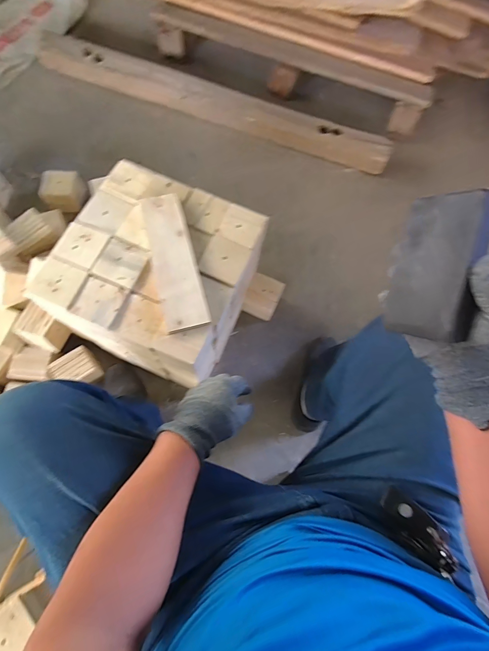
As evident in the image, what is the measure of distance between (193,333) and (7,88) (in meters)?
1.23

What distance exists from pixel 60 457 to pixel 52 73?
1.40 m

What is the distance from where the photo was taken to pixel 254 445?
0.84m

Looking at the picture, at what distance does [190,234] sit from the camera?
70.0cm

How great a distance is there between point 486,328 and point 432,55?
1.08m

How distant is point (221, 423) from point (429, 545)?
0.28 meters

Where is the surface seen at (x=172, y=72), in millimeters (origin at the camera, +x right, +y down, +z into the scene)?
(-249, -868, 1190)

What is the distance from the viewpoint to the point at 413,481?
0.40 m

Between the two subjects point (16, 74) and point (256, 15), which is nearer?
point (256, 15)

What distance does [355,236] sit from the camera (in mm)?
1092

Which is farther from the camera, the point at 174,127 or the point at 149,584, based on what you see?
the point at 174,127

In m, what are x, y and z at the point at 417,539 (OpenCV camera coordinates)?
(0.203, 0.253, 0.376)

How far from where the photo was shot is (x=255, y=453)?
2.747 feet

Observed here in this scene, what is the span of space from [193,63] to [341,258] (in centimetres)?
97.7

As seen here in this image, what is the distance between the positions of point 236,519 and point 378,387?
259mm

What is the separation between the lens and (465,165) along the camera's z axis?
123.8 centimetres

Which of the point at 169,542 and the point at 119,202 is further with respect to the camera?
the point at 119,202

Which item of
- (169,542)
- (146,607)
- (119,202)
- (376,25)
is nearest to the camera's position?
(146,607)

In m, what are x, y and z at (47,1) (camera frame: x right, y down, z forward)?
(-0.747, -1.218, 1.310)

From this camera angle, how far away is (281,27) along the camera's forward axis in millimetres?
1066

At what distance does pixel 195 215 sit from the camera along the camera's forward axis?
716 mm

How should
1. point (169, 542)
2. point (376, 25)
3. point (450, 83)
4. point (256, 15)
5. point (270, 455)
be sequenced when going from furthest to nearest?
point (450, 83), point (256, 15), point (376, 25), point (270, 455), point (169, 542)

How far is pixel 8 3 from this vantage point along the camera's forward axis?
131.6 cm
